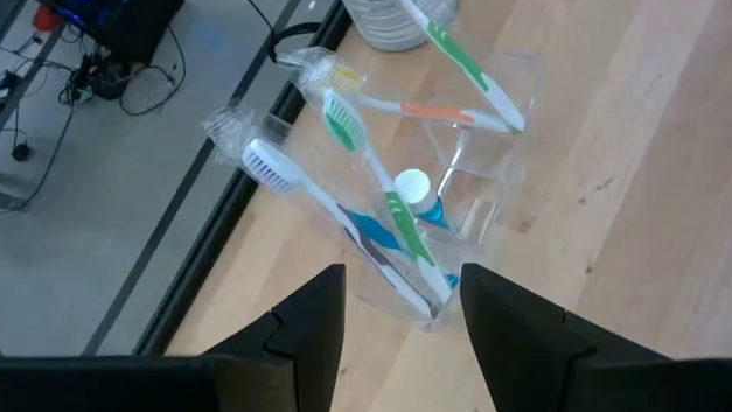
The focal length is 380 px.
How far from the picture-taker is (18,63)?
6.764 ft

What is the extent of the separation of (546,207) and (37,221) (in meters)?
2.627

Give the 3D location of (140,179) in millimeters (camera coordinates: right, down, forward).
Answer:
(-1090, -130, 1819)

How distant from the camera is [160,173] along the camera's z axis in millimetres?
1775

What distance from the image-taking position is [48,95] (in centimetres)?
238.9

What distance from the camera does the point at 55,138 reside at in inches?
87.93

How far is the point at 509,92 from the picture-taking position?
1.043 ft

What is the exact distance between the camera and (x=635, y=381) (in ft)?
0.148

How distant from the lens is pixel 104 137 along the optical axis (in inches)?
80.38

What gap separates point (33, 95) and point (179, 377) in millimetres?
3314

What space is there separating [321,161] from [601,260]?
9.76 inches

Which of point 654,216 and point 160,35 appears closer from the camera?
point 654,216

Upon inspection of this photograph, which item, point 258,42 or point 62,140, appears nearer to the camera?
point 258,42

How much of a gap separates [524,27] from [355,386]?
0.335m

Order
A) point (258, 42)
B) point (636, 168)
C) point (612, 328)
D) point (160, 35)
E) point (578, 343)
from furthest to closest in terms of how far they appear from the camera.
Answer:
point (160, 35)
point (258, 42)
point (636, 168)
point (612, 328)
point (578, 343)

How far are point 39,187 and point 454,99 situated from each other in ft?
8.737

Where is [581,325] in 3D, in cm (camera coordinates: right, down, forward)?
(3.9, 2.2, 6.8)

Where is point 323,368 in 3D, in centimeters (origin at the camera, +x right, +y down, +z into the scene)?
(-0.9, 3.4, 7.8)

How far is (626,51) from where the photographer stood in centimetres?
29.2

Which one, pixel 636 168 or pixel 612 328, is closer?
pixel 612 328

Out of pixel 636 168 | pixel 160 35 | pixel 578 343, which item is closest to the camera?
pixel 578 343

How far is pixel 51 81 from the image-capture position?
239.2 centimetres

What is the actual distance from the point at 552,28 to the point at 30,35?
2.762 meters
